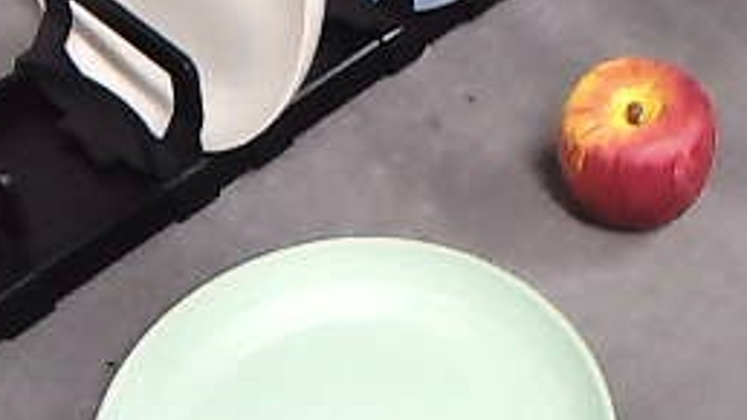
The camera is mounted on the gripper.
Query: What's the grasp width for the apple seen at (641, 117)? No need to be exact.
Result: 7 cm
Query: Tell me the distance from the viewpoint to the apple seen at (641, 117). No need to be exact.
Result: 57 cm
